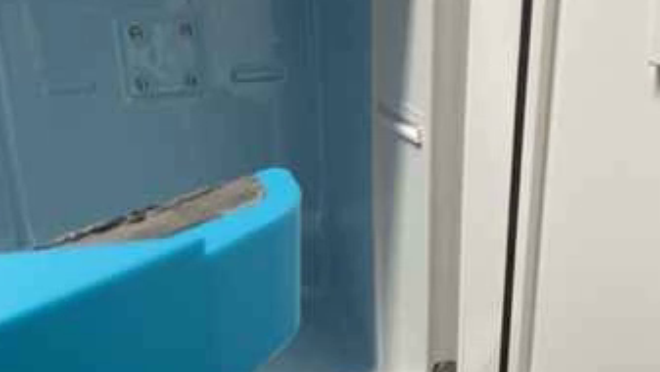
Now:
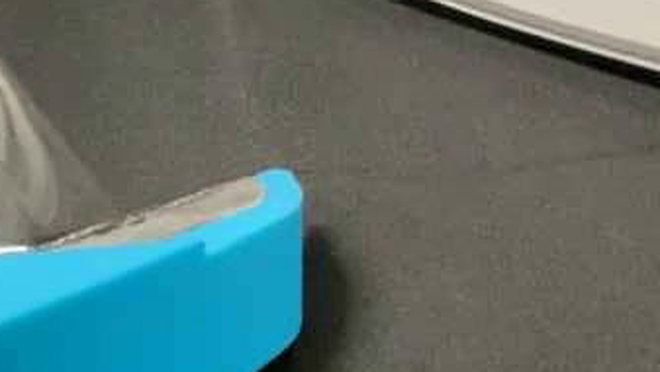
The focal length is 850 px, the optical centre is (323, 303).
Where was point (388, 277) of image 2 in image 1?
out of view
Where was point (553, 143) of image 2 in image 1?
out of view
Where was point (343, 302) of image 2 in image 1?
out of view
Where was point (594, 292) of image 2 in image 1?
out of view
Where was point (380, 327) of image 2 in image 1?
out of view
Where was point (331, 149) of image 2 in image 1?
out of view
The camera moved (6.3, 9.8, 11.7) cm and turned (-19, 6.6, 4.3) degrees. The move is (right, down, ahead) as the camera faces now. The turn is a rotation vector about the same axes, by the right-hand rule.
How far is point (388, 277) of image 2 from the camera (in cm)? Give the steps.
Same point in image 1: out of view, so can't triangulate
Depth ≈ 18.3 cm
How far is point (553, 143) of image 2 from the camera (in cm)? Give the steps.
Same point in image 1: out of view, so can't triangulate
Depth ≈ 21.4 cm
